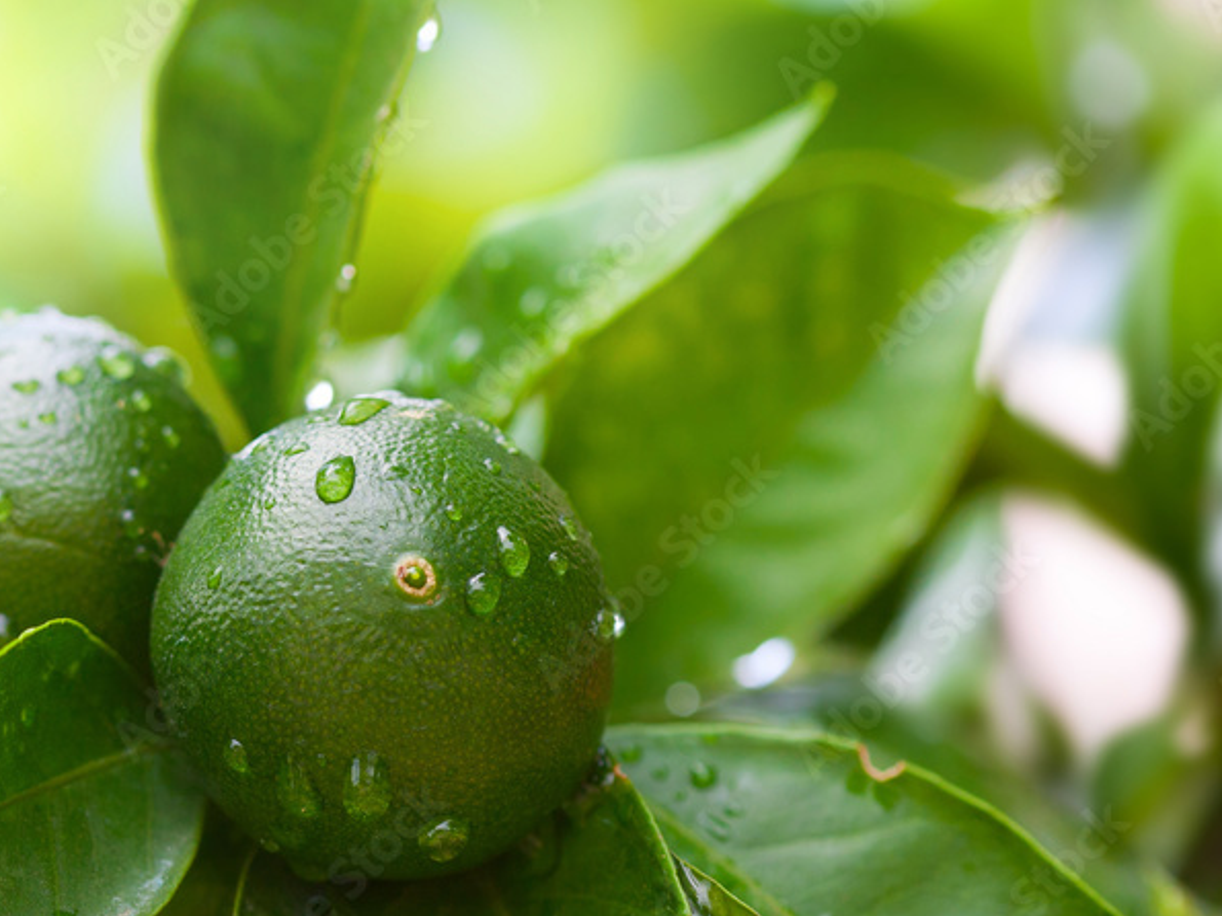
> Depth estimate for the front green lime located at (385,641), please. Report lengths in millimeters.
186 mm.
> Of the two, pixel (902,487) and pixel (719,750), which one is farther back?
Pixel (902,487).
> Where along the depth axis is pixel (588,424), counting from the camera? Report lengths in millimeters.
247 mm.
